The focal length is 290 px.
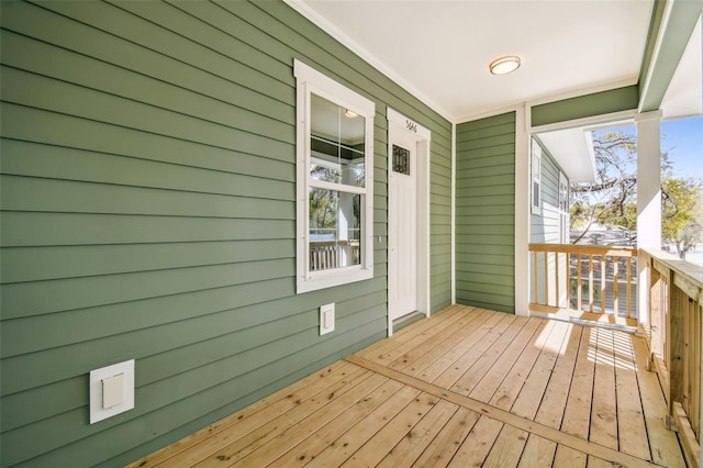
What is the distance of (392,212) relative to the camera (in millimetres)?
3248

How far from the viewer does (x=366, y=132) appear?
2.71m

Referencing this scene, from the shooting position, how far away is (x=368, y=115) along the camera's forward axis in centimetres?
273

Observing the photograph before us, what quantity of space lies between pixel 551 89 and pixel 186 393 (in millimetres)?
4448

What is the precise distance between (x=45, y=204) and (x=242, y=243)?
0.85 meters

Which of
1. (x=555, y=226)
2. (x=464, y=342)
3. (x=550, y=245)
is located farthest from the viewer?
(x=555, y=226)

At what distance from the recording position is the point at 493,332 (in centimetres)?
316

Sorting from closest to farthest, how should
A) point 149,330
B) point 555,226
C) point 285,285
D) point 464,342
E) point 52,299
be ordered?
point 52,299
point 149,330
point 285,285
point 464,342
point 555,226

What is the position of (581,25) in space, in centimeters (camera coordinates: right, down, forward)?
(183, -166, 233)

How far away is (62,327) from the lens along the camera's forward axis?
1.19 meters

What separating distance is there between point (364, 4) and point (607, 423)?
10.2ft

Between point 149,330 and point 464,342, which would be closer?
point 149,330

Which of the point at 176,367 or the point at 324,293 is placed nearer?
the point at 176,367

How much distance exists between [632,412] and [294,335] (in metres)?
2.17

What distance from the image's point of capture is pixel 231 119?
173 cm

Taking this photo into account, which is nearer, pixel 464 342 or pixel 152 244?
pixel 152 244

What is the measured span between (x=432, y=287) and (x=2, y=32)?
383 centimetres

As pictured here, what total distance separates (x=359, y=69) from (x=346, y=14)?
486 mm

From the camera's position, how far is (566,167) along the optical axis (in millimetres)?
6395

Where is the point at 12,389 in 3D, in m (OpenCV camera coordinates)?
(-1.26, 0.58, 1.09)

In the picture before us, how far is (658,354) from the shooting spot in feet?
7.55

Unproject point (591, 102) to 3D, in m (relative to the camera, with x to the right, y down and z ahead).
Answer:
(2.75, -1.50, 3.34)

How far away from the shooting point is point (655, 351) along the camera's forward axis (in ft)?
7.66
